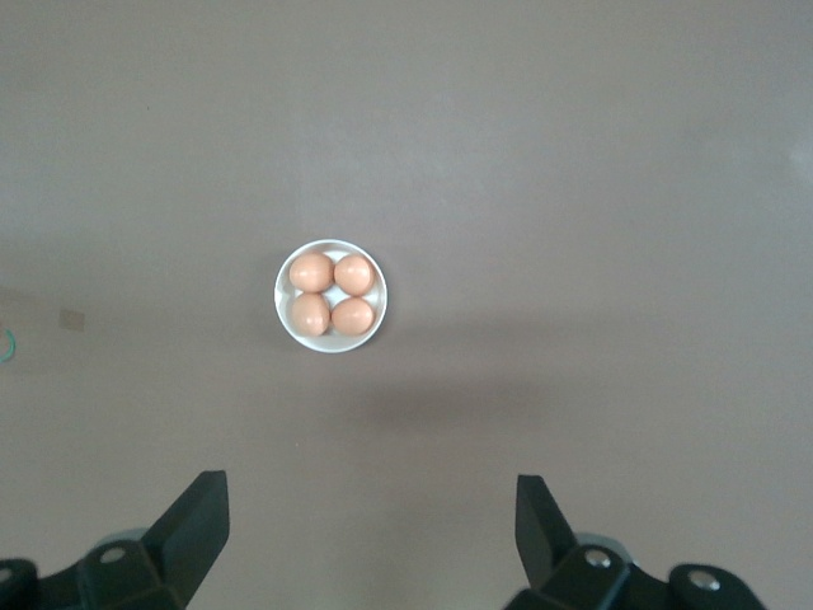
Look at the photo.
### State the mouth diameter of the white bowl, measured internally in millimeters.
112

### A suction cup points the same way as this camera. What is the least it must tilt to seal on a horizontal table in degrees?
8

